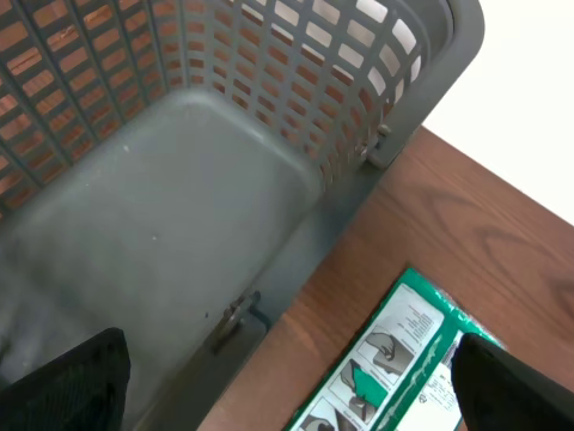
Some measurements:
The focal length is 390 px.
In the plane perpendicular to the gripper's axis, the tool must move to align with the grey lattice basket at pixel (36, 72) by twenty-one centimetres to the left and four centimetres up.
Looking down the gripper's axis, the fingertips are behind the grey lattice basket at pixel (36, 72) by twenty-six centimetres.
